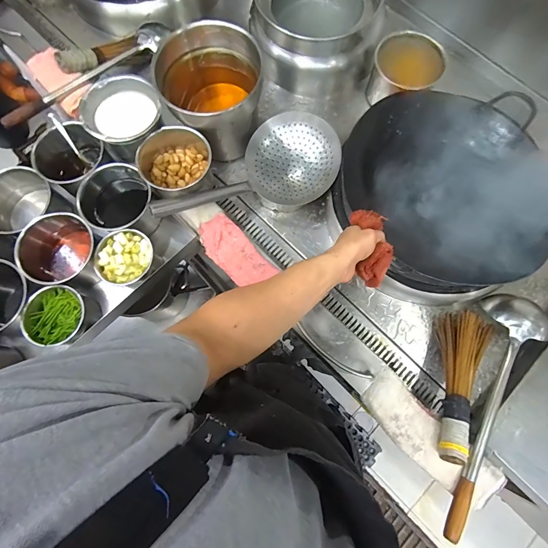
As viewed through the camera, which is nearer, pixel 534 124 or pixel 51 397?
pixel 51 397

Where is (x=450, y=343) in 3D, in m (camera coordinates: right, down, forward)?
(0.381, 0.150, 0.697)

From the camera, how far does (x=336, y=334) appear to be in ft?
2.226

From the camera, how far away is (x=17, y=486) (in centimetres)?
14.5

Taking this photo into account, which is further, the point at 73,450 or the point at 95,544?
the point at 73,450

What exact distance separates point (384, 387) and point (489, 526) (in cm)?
120.2

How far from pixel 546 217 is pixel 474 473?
0.481 metres

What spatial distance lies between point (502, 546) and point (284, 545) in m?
1.666

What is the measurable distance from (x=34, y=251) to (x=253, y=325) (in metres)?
0.588

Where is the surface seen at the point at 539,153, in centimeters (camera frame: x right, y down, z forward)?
(57.1, -25.9, 69.3)

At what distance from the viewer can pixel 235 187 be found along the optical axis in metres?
0.775

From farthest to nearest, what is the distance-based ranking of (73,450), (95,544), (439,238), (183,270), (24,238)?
(183,270) > (24,238) > (439,238) > (73,450) > (95,544)

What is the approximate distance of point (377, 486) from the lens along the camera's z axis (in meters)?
1.328

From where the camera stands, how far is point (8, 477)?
14.5 centimetres

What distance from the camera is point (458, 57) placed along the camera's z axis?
0.977 metres

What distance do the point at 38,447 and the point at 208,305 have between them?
252 millimetres

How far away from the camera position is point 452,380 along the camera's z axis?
0.648 m

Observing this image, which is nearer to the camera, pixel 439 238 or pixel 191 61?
pixel 439 238

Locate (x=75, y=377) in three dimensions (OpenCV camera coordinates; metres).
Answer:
(-0.125, 0.065, 0.203)

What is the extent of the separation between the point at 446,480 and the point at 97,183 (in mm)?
947

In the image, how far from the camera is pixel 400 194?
24.55 inches

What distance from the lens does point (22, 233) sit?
66.6 centimetres

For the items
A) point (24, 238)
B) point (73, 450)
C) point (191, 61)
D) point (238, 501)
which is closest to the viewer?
point (73, 450)
